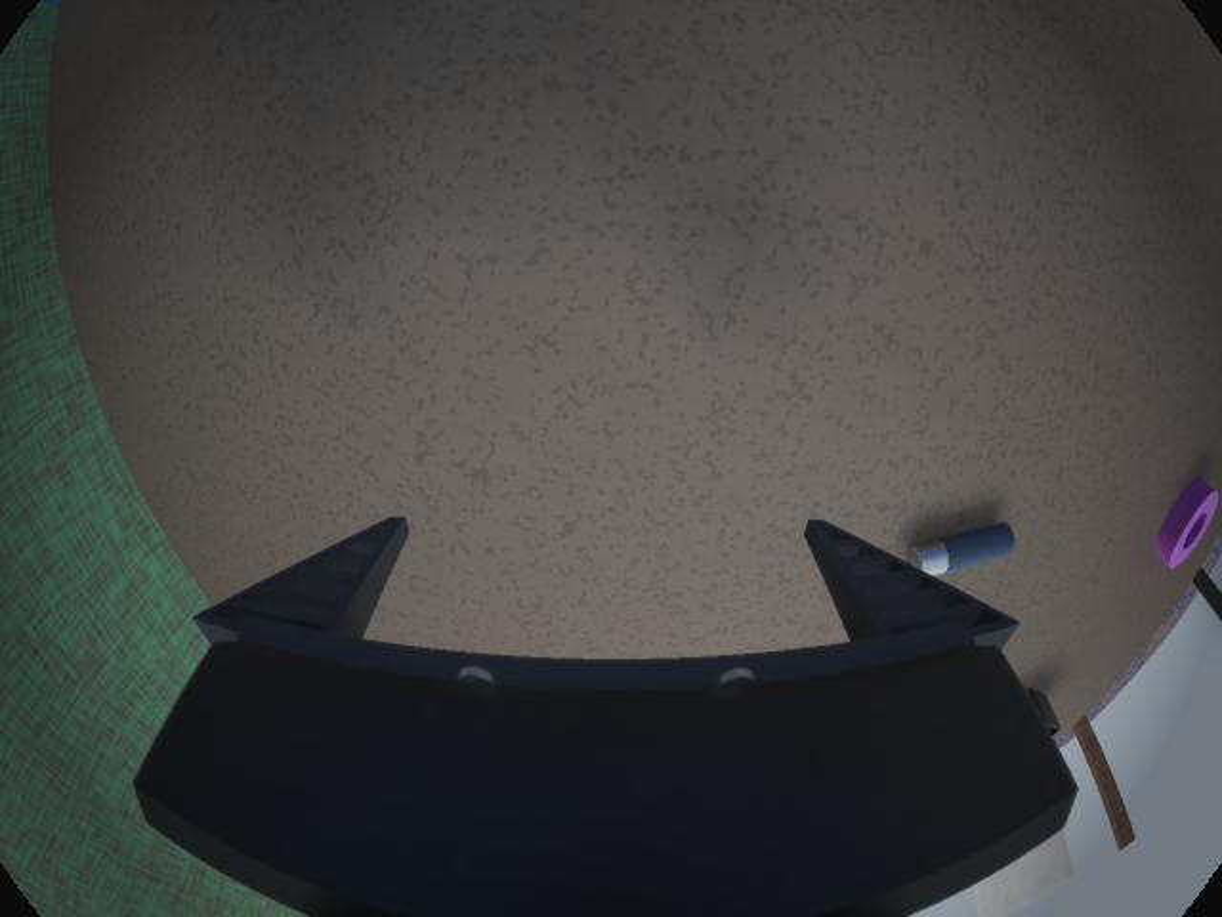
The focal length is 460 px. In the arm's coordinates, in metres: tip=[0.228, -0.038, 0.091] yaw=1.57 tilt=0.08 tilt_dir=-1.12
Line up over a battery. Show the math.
Battery: pixel (961, 549)
Spot straight below the gripper: (617, 441)
Offset right in the picture ≈ 0.135 m
Offset up in the picture ≈ -0.034 m
Picture right, in the arm's axes = (cos(yaw), sin(yaw)) = (cos(1.57), sin(1.57)) = (0.001, 1.000)
Picture up, in the arm's axes = (-sin(yaw), cos(yaw)) = (-1.000, 0.001)
Move = offset right * picture right + offset up * picture up = 0.135 * (0.001, 1.000) + (-0.034) * (-1.000, 0.001) = (0.034, 0.135) m
Target = tip + move = (0.228, -0.038) + (0.034, 0.135) = (0.262, 0.097) m
Distance to move = sqrt(0.034^2 + 0.135^2) = 0.139 m
Lined up to begin with (within 0.02 m)? 0.139 >= 0.02, so no
